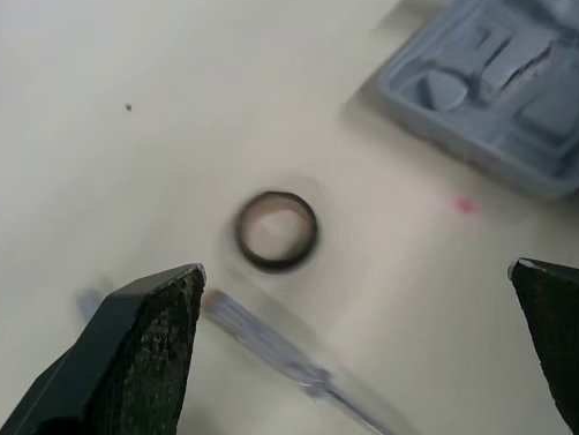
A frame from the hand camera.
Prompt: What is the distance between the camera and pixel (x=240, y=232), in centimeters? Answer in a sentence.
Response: In this image, the depth of pixel (x=240, y=232) is roughly 20.8 centimeters.

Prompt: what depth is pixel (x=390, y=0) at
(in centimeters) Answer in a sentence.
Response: The camera is separated from pixel (x=390, y=0) by 27.7 centimeters.

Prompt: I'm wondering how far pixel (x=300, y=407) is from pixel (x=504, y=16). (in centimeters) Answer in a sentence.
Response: The vector from pixel (x=504, y=16) to pixel (x=300, y=407) has a length of 22.8 centimeters.

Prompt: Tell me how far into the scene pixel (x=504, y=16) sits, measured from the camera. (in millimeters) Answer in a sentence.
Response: From where the picture was taken, pixel (x=504, y=16) is about 245 millimeters away.

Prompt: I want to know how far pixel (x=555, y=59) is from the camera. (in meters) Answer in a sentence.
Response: Pixel (x=555, y=59) is at a depth of 0.228 meters.

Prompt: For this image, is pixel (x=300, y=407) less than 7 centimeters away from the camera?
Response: no

